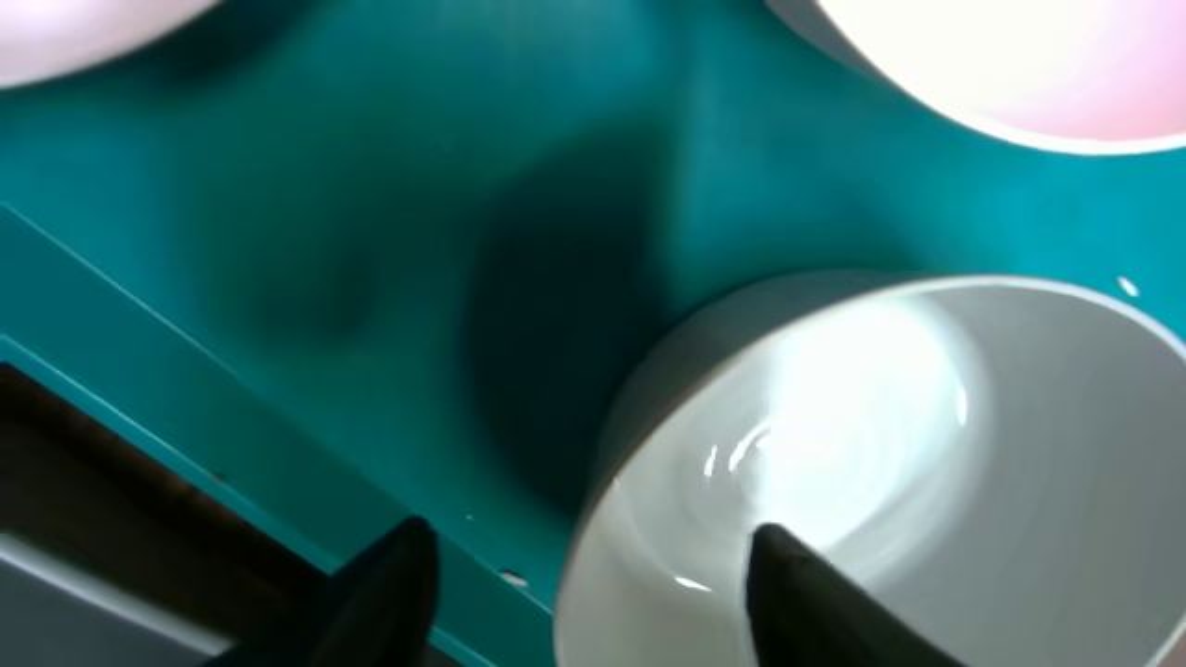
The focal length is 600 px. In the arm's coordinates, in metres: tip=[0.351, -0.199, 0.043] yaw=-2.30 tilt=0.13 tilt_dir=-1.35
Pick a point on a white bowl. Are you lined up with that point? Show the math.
White bowl: pixel (940, 423)
Going straight down, the gripper lands at: (575, 414)
Error right in the image ~ 0.088 m
Error up in the image ~ -0.004 m
Image right, in the arm's axes = (cos(yaw), sin(yaw)) = (cos(-2.30), sin(-2.30)) = (-0.666, -0.746)
Image up, in the arm's axes = (-sin(yaw), cos(yaw)) = (0.746, -0.666)
Move = error right * image right + error up * image up = 0.088 * (-0.666, -0.746) + (-0.004) * (0.746, -0.666) = (-0.062, -0.063) m
Target = tip + move = (0.351, -0.199) + (-0.062, -0.063) = (0.289, -0.262) m
Length of the move = sqrt((-0.062)**2 + (-0.063)**2) = 0.088 m
Lined up (within 0.02 m)? 0.088 >= 0.02, so no
